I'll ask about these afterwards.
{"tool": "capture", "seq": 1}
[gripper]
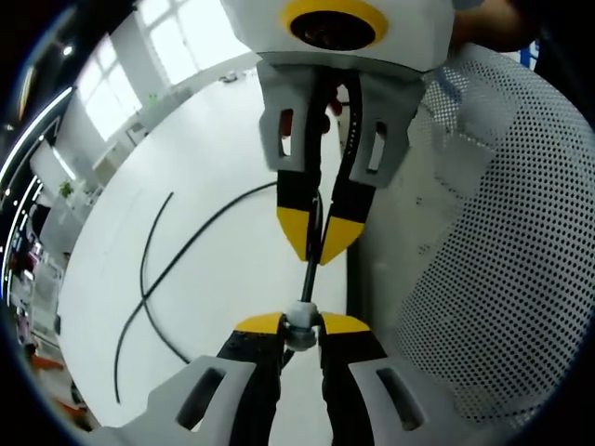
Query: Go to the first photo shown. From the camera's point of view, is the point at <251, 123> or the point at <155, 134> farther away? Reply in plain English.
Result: The point at <155, 134>, by depth.
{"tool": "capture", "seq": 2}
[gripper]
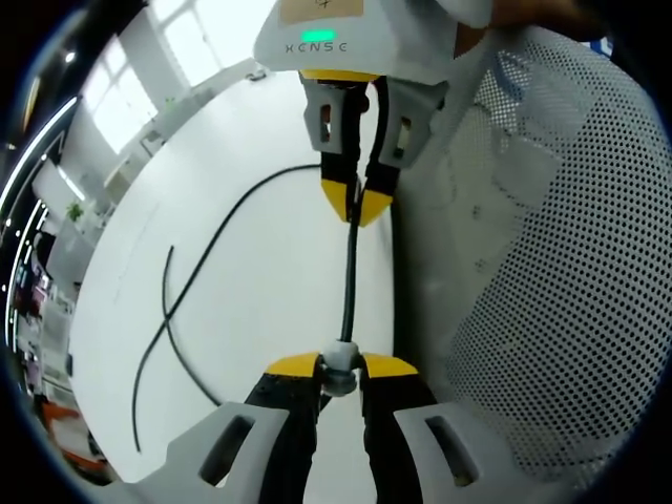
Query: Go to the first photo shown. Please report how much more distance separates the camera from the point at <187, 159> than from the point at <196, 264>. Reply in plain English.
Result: by 20.3 centimetres
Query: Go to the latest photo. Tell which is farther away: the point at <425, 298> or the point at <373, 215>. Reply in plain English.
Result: The point at <425, 298> lies farther out.
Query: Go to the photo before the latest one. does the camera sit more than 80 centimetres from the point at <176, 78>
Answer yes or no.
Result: Yes.
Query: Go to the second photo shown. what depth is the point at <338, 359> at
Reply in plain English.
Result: Around 10.6 centimetres.
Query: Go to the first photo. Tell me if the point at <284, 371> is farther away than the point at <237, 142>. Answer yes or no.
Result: No.
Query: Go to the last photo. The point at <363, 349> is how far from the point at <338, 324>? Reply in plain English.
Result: Roughly 3.2 centimetres.
